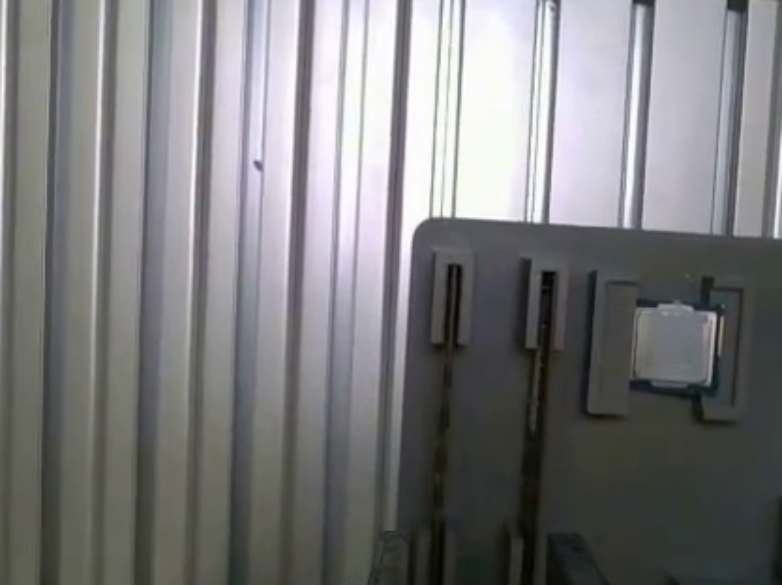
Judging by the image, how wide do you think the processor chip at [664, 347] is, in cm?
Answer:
3.2 cm.
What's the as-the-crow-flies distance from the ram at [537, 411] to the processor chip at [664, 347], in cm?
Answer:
5.7 cm.
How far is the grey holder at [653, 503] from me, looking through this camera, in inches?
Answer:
12.1 in.
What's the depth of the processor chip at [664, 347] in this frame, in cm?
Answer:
29.7 cm.
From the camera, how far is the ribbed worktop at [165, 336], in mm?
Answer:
308 mm.
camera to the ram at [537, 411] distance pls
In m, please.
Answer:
0.303 m.
